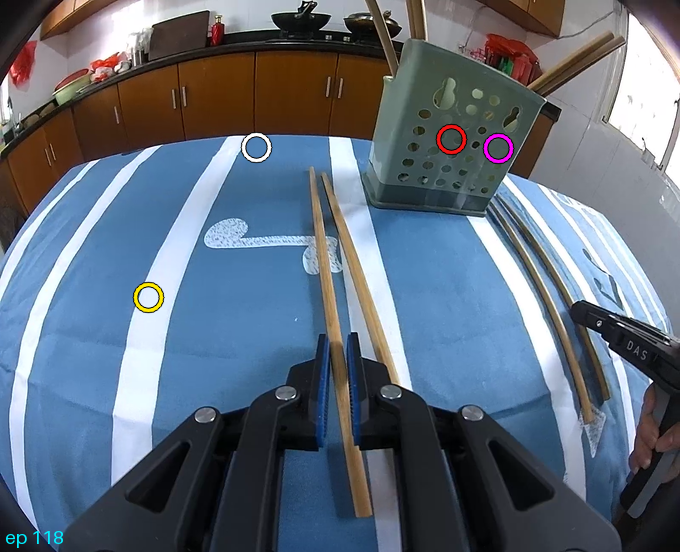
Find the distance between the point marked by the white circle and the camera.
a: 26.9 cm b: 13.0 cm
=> a
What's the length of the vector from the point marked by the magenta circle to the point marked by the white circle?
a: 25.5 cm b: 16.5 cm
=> a
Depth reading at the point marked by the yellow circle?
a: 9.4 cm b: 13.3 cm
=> b
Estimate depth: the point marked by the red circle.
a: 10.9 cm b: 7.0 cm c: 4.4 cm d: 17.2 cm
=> d
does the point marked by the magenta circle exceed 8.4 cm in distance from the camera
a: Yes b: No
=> a
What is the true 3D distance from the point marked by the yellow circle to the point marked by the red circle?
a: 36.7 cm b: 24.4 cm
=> b
